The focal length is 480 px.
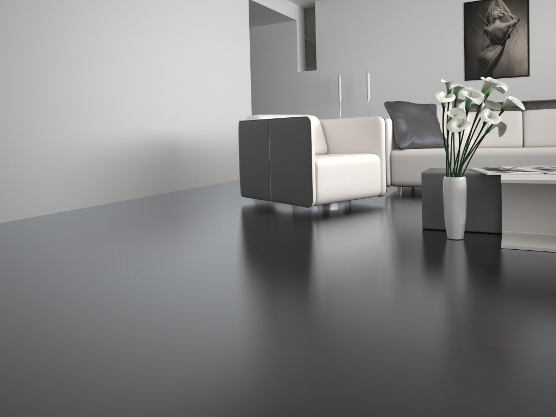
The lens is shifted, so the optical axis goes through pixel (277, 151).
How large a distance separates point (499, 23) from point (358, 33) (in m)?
1.83

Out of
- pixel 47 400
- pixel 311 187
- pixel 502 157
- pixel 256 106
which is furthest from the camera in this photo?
pixel 256 106

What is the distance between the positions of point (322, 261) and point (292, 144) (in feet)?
4.47

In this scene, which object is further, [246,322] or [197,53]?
[197,53]

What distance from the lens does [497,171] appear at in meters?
2.44

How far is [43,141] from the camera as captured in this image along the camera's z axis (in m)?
3.49

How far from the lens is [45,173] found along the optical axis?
11.5ft

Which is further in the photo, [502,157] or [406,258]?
[502,157]

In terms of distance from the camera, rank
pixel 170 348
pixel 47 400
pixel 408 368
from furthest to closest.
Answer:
pixel 170 348
pixel 408 368
pixel 47 400

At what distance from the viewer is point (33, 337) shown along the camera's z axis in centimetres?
133

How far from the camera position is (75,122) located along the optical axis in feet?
12.3

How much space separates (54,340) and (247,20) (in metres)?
5.18

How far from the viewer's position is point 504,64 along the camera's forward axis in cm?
596

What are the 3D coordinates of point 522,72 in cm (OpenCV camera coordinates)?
(300, -97, 588)

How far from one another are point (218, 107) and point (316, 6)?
2669 millimetres

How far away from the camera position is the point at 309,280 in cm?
178

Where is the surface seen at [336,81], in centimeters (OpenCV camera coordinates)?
(86, -102, 701)

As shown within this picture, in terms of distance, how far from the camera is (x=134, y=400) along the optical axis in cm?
100

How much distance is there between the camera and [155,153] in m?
4.53

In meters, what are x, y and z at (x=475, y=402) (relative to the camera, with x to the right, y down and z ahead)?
(0.40, 0.50, 0.96)

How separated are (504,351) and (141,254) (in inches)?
62.7

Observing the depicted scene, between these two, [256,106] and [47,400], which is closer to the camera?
[47,400]

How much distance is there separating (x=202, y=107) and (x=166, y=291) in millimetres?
3642
